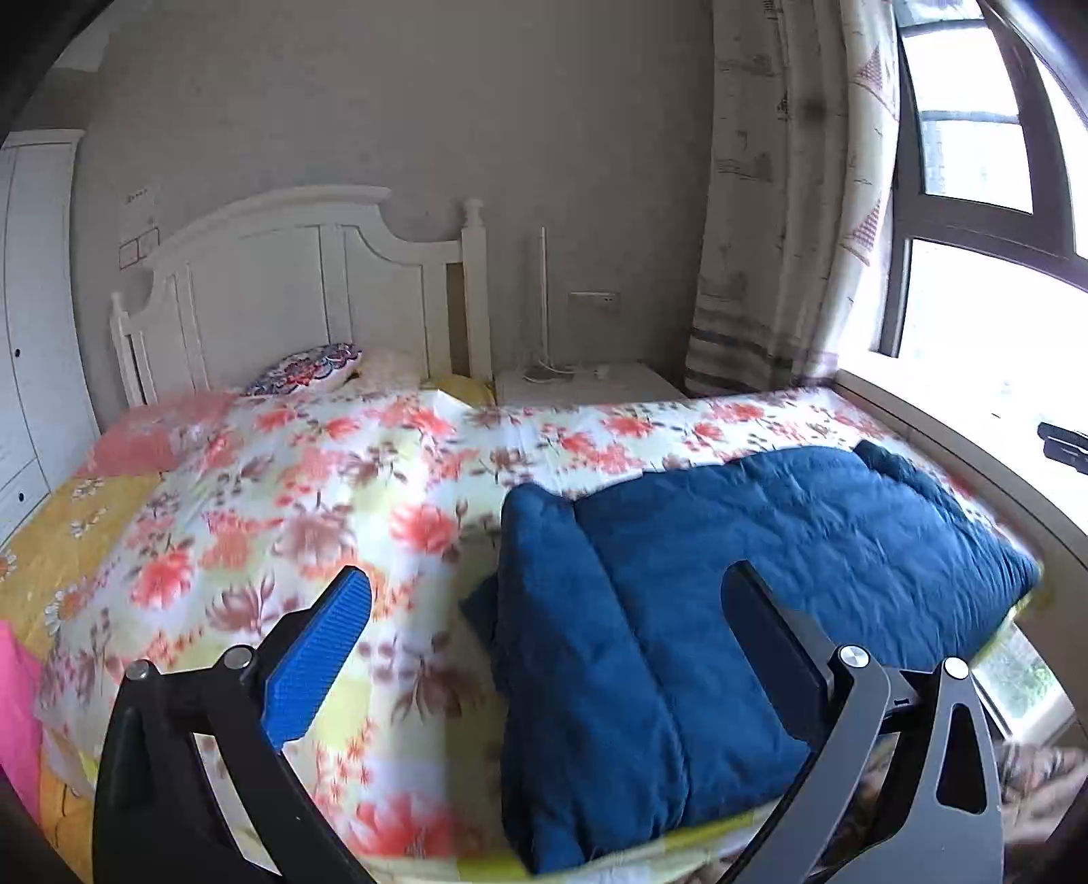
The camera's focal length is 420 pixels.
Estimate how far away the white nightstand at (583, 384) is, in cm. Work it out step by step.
Real span ~ 51.9 cm
Endpoints: (496, 390), (665, 380)
Span in the image = sqrt((665 - 496)**2 + (390 - 380)**2) = 169 px
Distance = focal length * real span / span in the image = 420 * 51.9 / 169 = 129.0 cm
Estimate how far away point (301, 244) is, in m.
1.039
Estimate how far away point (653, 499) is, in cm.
35.0
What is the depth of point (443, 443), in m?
0.561
